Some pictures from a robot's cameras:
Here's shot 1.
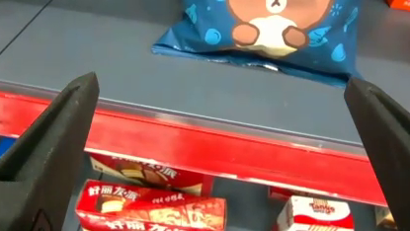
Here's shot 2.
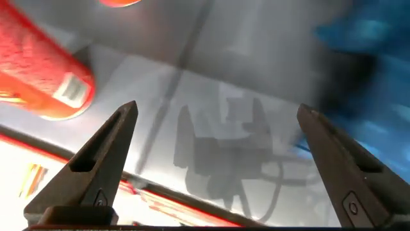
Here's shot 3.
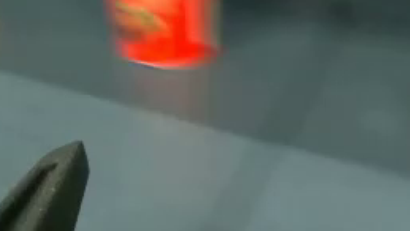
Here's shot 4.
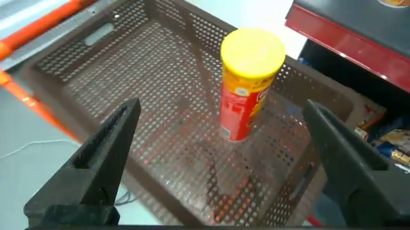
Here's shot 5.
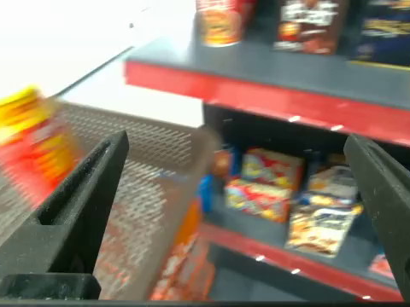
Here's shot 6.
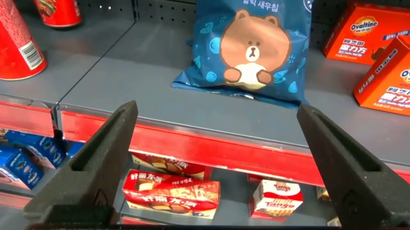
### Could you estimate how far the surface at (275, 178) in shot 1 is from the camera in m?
Around 0.271 metres

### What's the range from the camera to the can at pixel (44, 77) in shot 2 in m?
Around 0.168 metres

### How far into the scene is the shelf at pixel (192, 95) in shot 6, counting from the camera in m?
Around 0.307 metres

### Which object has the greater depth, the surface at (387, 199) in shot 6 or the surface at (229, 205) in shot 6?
The surface at (229, 205) in shot 6

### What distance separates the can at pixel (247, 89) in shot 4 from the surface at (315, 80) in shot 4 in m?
Around 0.203 metres

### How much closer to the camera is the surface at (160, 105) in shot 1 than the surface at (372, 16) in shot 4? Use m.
0.103 metres

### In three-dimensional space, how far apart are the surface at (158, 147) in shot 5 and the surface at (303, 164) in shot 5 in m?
Around 0.356 metres

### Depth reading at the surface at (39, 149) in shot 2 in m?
Around 0.221 metres

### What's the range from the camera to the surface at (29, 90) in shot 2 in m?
Around 0.163 metres

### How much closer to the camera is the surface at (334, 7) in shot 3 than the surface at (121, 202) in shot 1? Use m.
0.088 metres

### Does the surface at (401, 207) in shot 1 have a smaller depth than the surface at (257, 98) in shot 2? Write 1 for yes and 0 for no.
1

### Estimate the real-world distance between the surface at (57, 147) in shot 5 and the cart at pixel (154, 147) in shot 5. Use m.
Around 0.162 metres

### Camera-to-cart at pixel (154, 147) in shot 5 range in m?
Around 0.412 metres

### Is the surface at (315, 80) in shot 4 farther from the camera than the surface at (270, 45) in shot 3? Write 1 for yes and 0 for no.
0

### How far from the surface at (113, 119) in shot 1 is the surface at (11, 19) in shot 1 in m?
Around 0.184 metres

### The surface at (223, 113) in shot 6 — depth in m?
Around 0.284 metres

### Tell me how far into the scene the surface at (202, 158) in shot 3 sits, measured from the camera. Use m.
Around 0.316 metres

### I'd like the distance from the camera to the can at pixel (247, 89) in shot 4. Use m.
Around 0.229 metres

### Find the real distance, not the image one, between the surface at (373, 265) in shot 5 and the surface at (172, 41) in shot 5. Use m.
Around 0.602 metres

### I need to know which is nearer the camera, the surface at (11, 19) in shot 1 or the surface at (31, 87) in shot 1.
The surface at (31, 87) in shot 1

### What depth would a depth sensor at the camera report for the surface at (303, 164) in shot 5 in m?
Around 0.620 metres

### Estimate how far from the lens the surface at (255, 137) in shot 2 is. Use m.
Around 0.219 metres

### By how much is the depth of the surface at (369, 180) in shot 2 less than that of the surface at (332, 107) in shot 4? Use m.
0.291 metres

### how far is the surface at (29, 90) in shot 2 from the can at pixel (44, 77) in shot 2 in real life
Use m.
Around 0.015 metres

